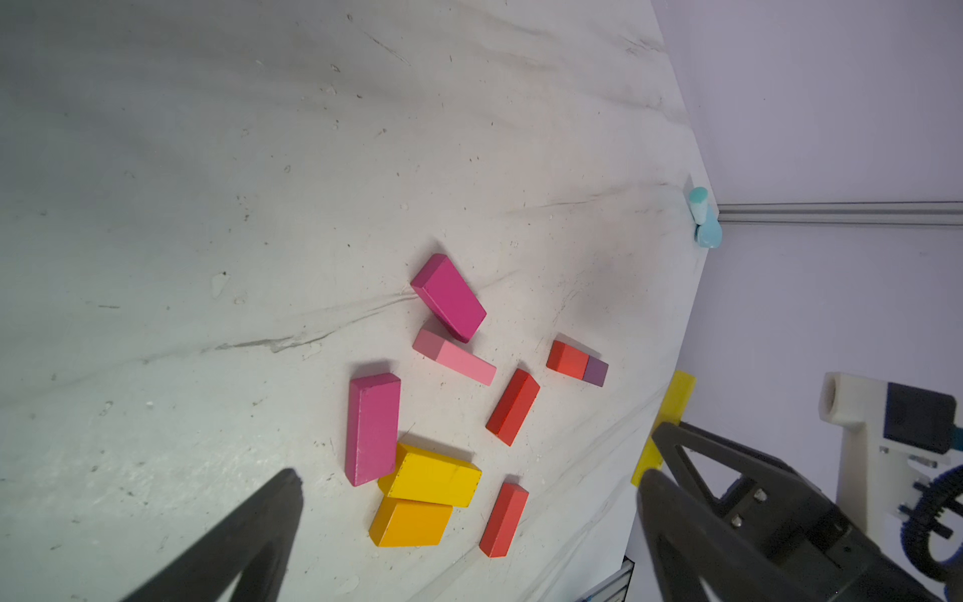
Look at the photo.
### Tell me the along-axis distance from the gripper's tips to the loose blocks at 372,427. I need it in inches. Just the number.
3.6

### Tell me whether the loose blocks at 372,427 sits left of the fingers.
Yes

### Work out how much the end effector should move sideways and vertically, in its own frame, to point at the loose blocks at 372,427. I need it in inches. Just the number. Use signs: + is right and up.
-2.4, -2.9

